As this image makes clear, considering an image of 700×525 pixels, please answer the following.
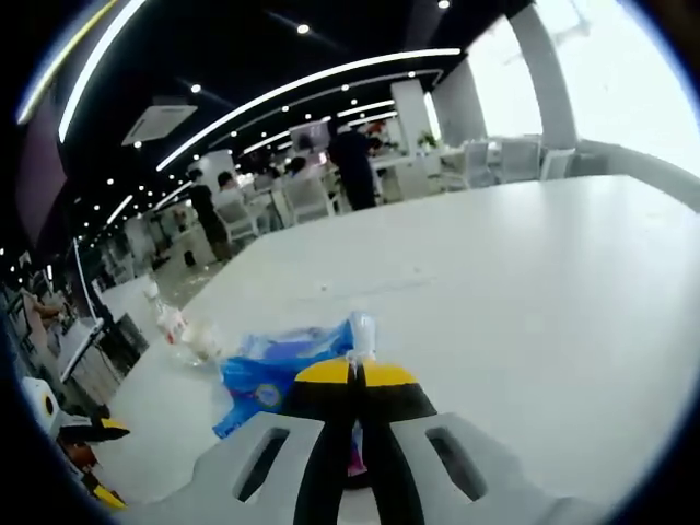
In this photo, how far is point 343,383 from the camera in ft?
0.269

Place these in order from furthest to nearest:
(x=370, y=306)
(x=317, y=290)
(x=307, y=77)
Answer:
(x=307, y=77) → (x=317, y=290) → (x=370, y=306)

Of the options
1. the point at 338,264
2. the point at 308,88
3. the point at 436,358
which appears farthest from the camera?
the point at 308,88

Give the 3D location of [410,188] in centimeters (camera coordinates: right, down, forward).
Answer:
(72.7, -90.9, 292.1)

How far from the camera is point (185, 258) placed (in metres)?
3.937

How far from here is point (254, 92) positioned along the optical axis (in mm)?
2966

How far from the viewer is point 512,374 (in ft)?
0.642

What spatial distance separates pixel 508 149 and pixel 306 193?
219.1 cm

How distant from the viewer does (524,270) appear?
345 millimetres

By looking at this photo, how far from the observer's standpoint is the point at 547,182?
0.769m

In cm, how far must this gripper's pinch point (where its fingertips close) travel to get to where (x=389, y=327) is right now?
22.0

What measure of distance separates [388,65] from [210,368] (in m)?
5.282

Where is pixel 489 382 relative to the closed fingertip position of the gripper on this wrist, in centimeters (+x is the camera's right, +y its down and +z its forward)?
(13.9, 8.5, 7.4)

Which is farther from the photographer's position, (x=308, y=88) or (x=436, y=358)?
(x=308, y=88)

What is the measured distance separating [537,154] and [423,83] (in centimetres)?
456.2

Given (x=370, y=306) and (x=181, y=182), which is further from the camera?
(x=181, y=182)

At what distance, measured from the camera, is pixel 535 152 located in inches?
62.19

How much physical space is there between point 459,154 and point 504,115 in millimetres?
1342

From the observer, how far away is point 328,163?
311.7 centimetres

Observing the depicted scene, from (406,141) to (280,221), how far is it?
3533mm

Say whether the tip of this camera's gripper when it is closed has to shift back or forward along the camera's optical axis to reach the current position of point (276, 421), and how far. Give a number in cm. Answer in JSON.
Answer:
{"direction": "back", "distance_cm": 7.4}

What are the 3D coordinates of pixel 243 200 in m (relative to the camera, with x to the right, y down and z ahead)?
(-1.335, -0.674, 2.476)

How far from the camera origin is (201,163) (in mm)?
4246

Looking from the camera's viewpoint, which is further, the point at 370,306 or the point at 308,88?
the point at 308,88

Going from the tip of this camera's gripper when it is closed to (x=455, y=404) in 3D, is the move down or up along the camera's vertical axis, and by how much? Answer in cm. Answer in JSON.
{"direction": "down", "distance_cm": 10.1}

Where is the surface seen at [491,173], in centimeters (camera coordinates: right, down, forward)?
(147.5, -91.3, 209.2)

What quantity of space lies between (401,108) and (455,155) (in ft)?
9.598
